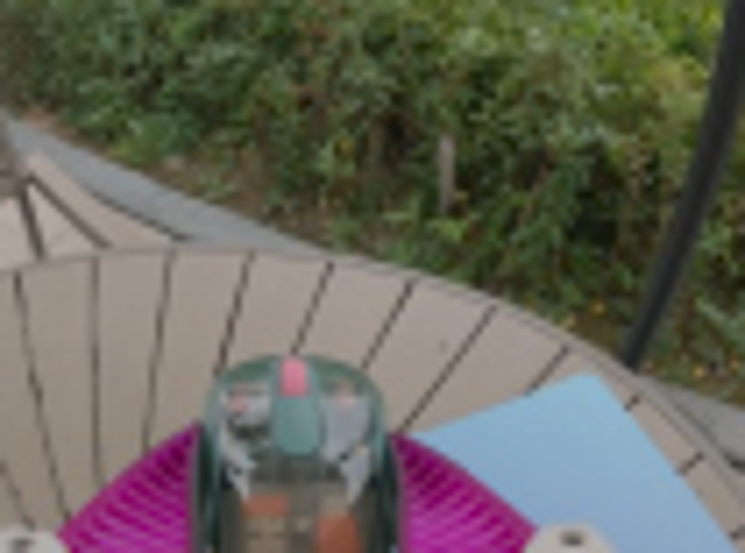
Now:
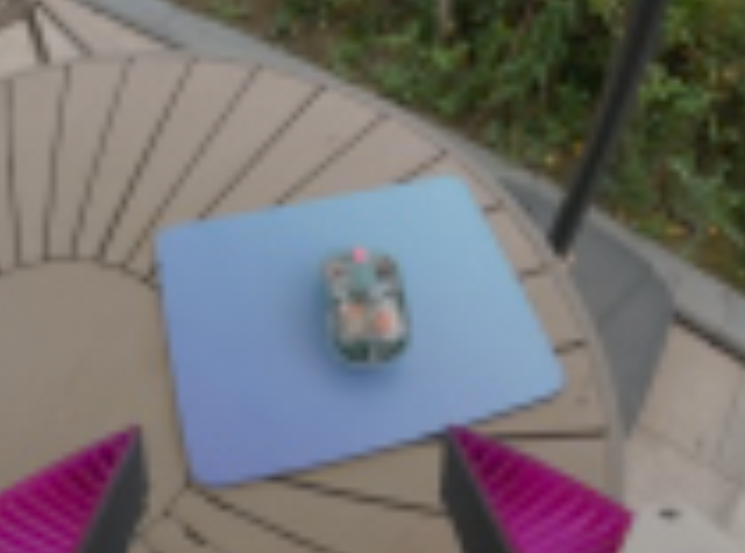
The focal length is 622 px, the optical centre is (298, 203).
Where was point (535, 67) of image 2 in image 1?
[551, 229]
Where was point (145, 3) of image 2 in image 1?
[129, 182]
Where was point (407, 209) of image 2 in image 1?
[552, 418]
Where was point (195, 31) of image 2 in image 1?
[183, 212]
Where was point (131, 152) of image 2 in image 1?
[195, 372]
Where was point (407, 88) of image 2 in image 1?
[413, 264]
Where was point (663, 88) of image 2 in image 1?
hidden
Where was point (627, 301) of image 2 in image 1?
hidden
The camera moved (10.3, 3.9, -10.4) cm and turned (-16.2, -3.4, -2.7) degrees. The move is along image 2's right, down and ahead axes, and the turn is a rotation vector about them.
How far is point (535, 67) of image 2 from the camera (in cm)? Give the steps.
Same point in image 1: (551, 229)
Lens distortion: too large to triangulate
Depth ≈ 148.4 cm
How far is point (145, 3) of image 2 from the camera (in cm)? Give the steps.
Same point in image 1: (129, 182)
Lens distortion: too large to triangulate
Depth ≈ 211.8 cm
